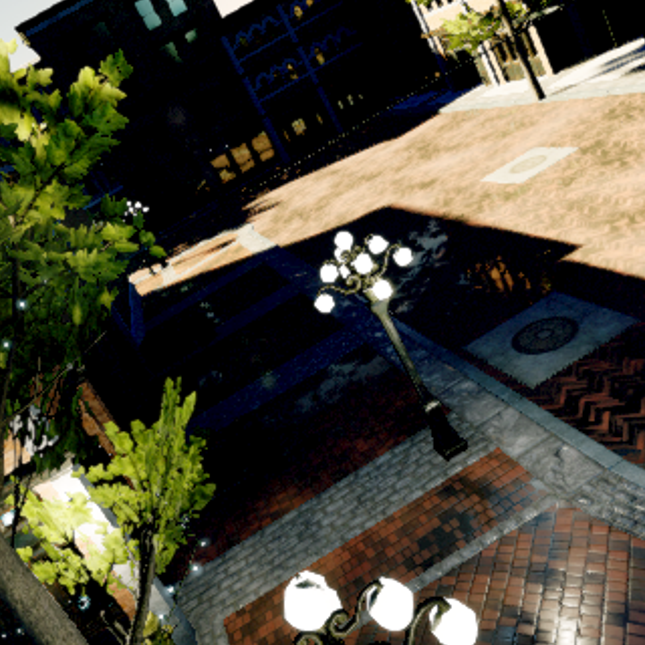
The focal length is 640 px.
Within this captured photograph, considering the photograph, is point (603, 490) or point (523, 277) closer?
point (603, 490)

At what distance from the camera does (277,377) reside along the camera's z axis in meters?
14.7

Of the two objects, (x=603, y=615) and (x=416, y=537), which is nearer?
(x=603, y=615)

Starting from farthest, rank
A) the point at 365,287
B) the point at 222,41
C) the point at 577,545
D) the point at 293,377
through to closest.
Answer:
the point at 222,41, the point at 293,377, the point at 365,287, the point at 577,545

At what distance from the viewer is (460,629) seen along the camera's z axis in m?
3.77

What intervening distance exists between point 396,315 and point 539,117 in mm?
12303

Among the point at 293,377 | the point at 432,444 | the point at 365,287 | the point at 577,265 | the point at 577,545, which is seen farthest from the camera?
the point at 293,377

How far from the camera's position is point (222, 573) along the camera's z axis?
32.3ft

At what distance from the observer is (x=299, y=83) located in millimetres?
40445

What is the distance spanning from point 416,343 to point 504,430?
3.57 meters

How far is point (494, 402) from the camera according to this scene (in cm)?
1055

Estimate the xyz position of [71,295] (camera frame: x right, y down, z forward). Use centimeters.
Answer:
(-162, -18, 394)

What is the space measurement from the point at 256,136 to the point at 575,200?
28734 millimetres

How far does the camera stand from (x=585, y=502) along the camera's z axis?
27.0 ft

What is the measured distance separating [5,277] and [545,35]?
27.9 metres

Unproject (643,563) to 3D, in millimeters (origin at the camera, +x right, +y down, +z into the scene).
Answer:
(3193, 2401, 7381)

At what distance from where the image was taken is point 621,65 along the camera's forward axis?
23534 millimetres

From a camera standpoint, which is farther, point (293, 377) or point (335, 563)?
point (293, 377)

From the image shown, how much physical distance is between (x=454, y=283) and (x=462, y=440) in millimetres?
5915

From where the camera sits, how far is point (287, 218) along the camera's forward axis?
28.2 m

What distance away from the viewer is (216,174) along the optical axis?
134ft

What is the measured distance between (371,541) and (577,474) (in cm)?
273

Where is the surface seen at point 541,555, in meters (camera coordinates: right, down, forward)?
(2.35, 2.54, 7.88)
